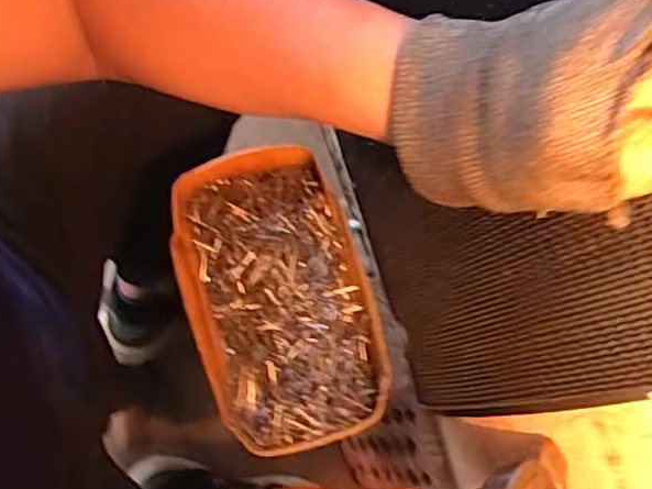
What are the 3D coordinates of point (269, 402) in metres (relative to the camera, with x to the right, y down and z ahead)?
(-0.041, 0.116, 0.506)

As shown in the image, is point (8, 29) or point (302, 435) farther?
point (302, 435)

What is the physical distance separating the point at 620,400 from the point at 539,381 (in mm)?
47

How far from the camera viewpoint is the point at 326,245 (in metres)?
0.513

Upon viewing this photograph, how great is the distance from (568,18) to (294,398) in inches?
13.76

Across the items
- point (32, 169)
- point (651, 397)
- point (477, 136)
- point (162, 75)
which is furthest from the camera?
point (32, 169)

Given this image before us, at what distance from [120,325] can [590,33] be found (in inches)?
27.30

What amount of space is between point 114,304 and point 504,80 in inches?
25.54

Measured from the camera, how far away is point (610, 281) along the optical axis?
30.8 centimetres

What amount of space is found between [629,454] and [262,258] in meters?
0.286

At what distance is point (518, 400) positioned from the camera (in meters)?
0.362

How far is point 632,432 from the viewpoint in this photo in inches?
12.19

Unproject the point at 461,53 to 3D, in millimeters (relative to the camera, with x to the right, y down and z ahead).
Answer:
(56, -79, 276)

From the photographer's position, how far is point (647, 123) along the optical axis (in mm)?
215

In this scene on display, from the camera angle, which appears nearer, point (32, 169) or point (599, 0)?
point (599, 0)

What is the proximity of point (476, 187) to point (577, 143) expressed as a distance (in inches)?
2.46

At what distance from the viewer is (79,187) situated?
2.003 ft

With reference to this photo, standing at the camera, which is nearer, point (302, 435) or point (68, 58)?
point (68, 58)

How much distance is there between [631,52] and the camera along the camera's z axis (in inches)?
8.37

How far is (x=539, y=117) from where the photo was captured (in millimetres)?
230

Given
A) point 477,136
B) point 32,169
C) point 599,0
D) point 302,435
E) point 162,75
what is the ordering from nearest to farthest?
1. point 599,0
2. point 477,136
3. point 162,75
4. point 302,435
5. point 32,169

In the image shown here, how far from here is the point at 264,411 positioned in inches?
19.84

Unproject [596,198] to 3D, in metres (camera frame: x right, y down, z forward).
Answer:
(0.103, -0.018, 0.257)
